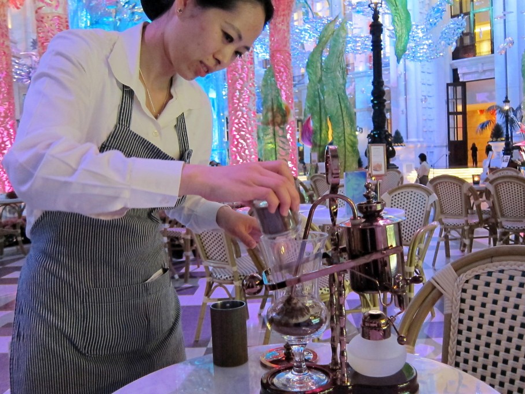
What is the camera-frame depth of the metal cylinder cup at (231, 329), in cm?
84.5
